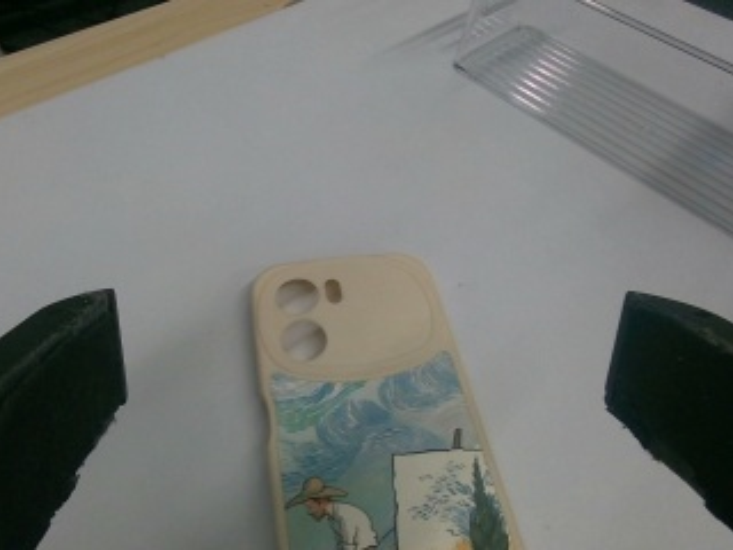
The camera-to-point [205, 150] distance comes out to 0.275 m.
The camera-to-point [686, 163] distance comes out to 0.323 m.
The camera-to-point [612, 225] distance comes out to 0.284 m.
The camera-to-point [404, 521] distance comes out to 0.173 m.
